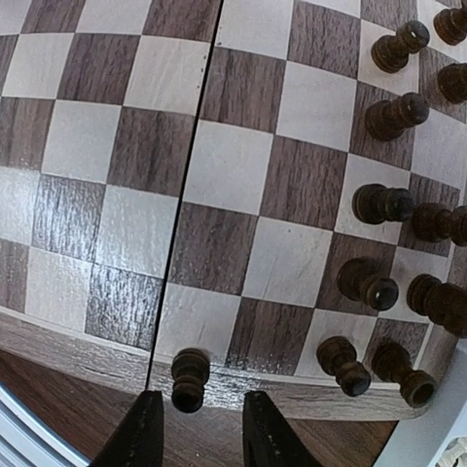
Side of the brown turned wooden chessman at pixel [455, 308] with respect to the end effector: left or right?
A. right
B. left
A
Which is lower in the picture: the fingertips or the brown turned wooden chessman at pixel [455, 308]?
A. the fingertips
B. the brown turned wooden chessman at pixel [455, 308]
A
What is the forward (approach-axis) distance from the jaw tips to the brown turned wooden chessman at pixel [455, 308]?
0.8cm
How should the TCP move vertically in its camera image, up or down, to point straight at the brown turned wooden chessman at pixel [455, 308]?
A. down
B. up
B
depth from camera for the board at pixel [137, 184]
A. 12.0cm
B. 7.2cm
A
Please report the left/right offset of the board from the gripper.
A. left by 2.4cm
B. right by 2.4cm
A
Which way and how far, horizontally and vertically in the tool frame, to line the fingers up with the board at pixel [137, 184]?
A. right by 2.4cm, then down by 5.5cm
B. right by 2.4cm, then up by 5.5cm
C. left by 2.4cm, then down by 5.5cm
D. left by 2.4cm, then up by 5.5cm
D
